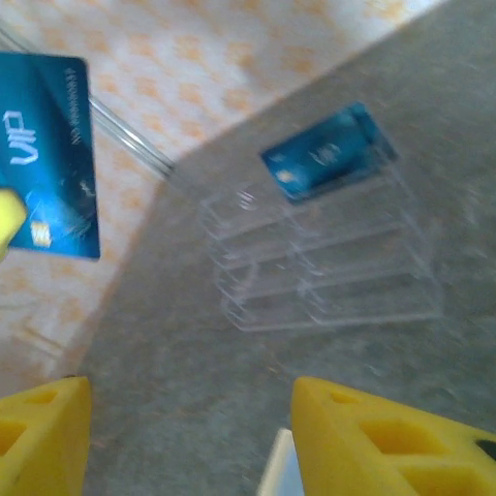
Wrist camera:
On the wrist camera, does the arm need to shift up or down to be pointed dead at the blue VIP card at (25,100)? Up
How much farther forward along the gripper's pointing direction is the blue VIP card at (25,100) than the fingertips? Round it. 0.09 meters
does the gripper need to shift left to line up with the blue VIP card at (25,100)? Yes
